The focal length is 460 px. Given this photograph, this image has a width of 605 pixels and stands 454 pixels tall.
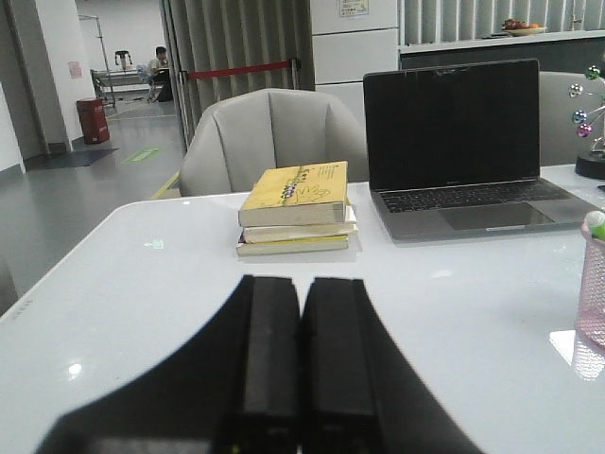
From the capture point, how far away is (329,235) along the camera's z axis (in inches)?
25.08

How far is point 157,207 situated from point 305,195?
360 mm

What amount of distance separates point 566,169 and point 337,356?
952mm

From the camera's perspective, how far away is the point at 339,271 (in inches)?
22.54

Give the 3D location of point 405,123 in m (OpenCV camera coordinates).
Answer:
(0.178, -0.144, 0.810)

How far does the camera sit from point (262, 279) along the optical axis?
112mm

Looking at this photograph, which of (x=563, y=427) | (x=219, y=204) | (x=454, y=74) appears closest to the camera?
(x=563, y=427)

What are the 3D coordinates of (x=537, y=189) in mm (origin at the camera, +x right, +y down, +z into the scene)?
(386, -27, 769)

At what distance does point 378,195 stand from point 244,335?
732mm

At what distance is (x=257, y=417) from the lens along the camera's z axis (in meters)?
0.072

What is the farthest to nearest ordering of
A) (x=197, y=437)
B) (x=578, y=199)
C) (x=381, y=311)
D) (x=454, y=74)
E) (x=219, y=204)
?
(x=219, y=204)
(x=454, y=74)
(x=578, y=199)
(x=381, y=311)
(x=197, y=437)

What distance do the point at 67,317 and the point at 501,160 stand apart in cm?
71.4

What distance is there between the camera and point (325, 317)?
0.096 m

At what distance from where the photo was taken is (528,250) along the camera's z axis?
0.587 m

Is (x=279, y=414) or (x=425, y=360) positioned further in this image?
(x=425, y=360)

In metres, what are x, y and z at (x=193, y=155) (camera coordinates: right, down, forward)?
(-0.259, -0.119, 1.093)

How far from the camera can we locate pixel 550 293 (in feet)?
1.598

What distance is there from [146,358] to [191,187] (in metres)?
0.654

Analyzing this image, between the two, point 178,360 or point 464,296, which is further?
point 464,296

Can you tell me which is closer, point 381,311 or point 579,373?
point 579,373

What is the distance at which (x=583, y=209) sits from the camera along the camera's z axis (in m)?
0.671

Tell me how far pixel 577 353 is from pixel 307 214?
13.37 inches

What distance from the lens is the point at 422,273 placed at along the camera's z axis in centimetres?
55.0
